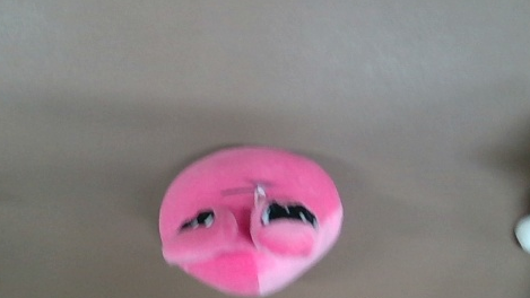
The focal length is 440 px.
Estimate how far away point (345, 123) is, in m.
0.498
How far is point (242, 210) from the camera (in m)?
0.375
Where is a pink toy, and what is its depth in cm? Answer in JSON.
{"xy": [250, 216], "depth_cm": 36.7}
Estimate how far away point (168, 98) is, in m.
0.513
